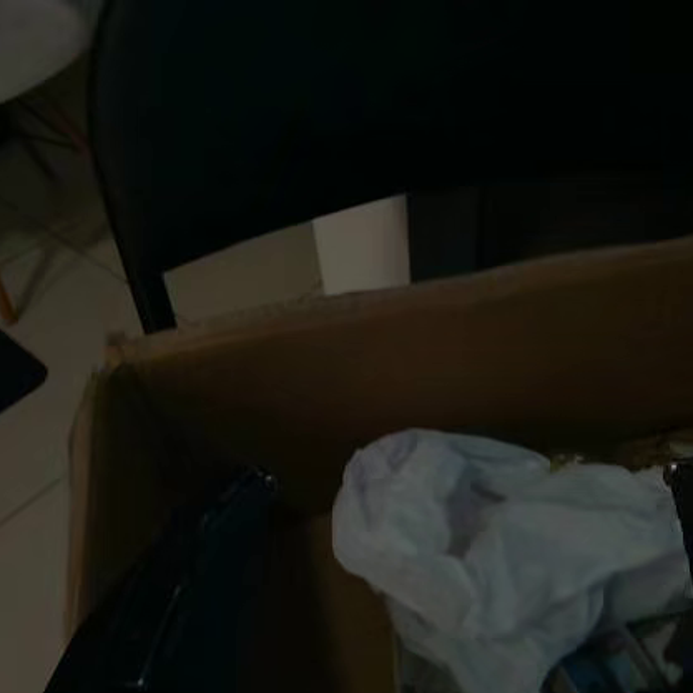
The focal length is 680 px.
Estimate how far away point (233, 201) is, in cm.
42.4
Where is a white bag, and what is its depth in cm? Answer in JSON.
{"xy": [501, 555], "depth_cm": 32.2}
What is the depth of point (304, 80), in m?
0.406
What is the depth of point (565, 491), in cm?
36.7
